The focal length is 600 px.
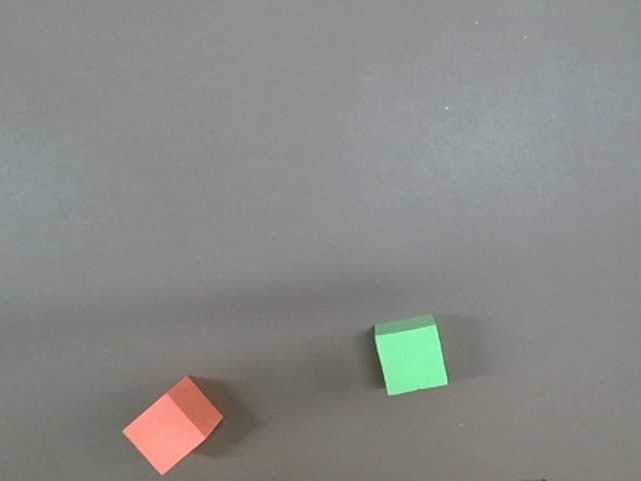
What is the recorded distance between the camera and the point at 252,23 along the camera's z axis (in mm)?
609

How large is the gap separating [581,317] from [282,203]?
33.0 cm

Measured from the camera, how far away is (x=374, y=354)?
61.6cm

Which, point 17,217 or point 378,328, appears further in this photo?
point 17,217

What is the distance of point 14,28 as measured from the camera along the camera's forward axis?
0.640m

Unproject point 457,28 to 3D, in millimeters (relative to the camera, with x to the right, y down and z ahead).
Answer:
(135, -208, 583)

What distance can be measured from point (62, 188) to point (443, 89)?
40.2 cm

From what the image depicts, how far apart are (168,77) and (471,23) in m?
0.305

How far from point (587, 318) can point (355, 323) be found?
0.789 feet

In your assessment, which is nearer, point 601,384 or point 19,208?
point 601,384

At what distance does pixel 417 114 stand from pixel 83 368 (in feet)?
1.446

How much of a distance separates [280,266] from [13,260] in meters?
0.283

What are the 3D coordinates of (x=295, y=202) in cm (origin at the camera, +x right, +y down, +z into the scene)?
(-2.4, -3.9, 61.6)

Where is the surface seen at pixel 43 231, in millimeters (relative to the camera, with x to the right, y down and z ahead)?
(-286, -9, 652)

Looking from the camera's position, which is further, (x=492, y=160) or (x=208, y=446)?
(x=208, y=446)

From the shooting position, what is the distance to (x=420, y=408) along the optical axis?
61.3cm

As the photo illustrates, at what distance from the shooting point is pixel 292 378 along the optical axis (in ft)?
2.063

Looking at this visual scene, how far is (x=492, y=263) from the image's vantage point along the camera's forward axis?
594mm

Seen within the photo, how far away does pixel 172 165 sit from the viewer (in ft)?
2.066

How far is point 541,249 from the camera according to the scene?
58.6 centimetres

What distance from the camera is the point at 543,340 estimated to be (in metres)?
0.591
